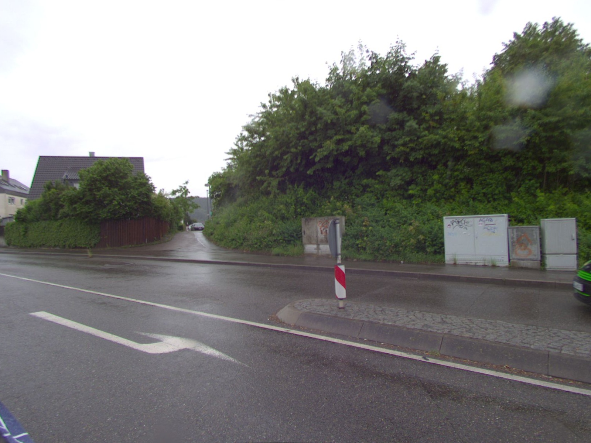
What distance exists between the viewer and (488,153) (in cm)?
1475

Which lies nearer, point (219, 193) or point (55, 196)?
point (55, 196)

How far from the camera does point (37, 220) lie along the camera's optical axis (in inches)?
1016

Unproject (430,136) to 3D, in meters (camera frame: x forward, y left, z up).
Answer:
(14.46, -5.23, 3.21)

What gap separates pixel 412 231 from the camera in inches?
548

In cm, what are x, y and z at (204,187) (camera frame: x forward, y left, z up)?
(2856, 712, 261)

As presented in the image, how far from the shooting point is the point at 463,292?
11.9 meters

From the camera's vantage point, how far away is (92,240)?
73.6 feet

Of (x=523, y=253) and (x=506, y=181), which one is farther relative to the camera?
(x=506, y=181)

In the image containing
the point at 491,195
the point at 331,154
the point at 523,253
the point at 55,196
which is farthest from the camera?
the point at 55,196

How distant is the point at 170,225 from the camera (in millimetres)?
34591

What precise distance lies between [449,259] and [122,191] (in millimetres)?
20412

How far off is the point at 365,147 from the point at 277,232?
529cm

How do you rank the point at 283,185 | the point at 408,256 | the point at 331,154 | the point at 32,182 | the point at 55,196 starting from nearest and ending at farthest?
the point at 408,256, the point at 331,154, the point at 283,185, the point at 55,196, the point at 32,182

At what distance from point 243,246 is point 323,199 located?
4.52 metres

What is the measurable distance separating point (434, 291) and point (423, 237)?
1806 mm

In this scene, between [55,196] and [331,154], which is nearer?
[331,154]

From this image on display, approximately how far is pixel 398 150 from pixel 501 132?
12.0 ft

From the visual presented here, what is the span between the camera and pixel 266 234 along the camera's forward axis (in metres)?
17.3

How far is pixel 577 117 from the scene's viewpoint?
518 inches

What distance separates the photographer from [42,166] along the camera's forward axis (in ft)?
121

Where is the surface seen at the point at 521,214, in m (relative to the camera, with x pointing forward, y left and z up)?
(13.17, -7.87, 0.23)

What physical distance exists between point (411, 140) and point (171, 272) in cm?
1063
